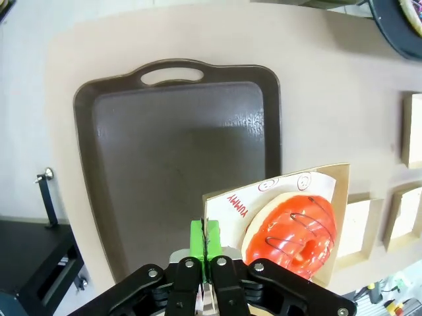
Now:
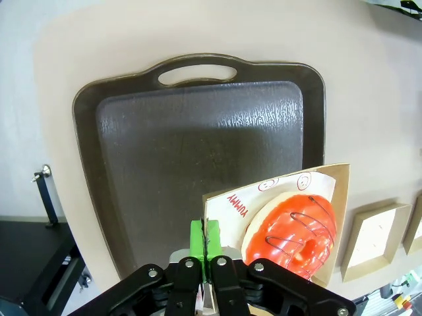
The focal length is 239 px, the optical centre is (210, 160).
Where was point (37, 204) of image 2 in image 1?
[39, 205]
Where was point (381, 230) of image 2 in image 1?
[355, 224]
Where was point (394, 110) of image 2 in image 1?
[359, 106]
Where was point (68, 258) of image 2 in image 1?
[65, 259]
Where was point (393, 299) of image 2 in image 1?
[385, 305]
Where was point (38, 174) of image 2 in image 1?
[41, 176]
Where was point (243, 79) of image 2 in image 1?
[210, 80]
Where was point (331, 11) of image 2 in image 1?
[292, 20]
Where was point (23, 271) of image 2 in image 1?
[20, 266]
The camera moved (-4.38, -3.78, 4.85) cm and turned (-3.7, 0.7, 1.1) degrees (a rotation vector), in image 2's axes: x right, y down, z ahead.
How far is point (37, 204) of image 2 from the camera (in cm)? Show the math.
Same point in image 1: (39, 205)
Lens distortion: too large to triangulate
Depth by eye: about 116.0 cm
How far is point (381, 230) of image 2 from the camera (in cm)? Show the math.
Same point in image 1: (355, 224)
Lens distortion: too large to triangulate
Depth by eye: about 35.7 cm
